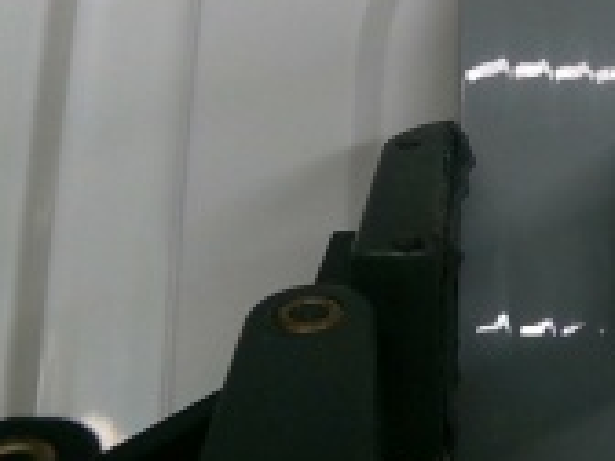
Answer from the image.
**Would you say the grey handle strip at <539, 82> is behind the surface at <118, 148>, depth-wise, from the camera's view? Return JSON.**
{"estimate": false}

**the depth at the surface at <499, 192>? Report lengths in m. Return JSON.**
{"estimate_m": 0.095}

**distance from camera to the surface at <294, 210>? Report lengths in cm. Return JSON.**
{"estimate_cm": 11.4}

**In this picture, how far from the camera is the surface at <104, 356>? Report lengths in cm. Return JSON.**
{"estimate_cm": 11.0}

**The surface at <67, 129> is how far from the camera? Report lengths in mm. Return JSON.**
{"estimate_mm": 118}

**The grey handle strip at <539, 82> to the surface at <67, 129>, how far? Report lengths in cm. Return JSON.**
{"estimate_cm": 6.5}

